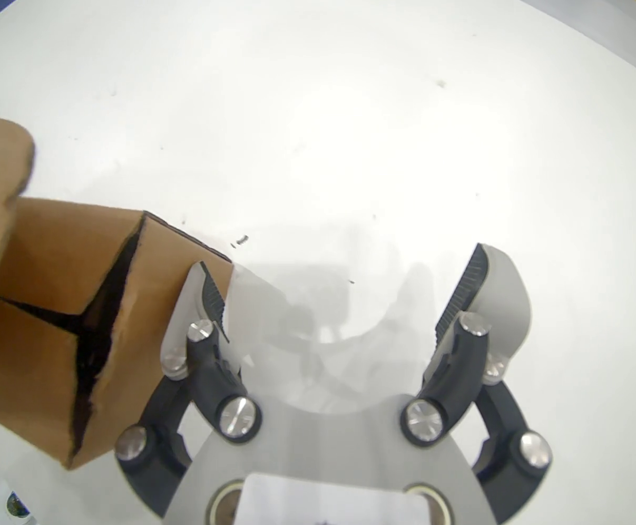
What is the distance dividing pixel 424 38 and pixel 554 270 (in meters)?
0.23

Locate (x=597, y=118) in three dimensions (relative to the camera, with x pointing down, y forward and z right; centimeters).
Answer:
(-12.6, 19.0, 24.7)

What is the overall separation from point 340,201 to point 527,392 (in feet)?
0.54

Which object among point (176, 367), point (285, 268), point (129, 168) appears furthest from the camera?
point (129, 168)

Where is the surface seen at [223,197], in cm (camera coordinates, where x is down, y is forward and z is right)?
(-4.6, 17.9, -6.4)

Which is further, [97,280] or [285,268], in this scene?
[285,268]

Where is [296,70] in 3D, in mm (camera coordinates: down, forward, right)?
(-166, 207, -17)

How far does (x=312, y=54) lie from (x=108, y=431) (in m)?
0.28

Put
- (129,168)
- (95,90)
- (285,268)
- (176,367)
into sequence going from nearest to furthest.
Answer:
(176,367) < (285,268) < (129,168) < (95,90)

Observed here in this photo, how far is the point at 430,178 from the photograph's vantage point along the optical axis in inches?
7.04

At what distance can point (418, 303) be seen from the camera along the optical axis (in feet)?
0.52

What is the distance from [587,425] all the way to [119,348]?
9.55 inches

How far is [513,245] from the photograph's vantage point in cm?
16.6

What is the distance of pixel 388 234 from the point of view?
0.17 meters

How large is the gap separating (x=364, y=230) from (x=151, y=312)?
128 millimetres

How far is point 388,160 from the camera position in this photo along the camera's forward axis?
18.3cm

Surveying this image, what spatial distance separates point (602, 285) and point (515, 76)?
190mm

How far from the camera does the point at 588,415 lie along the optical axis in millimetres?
139

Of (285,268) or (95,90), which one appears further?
(95,90)

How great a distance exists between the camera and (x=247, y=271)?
0.17 m

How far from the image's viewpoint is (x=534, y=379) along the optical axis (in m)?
0.14

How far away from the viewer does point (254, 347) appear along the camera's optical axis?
155 mm

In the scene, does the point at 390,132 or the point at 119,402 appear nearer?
the point at 119,402
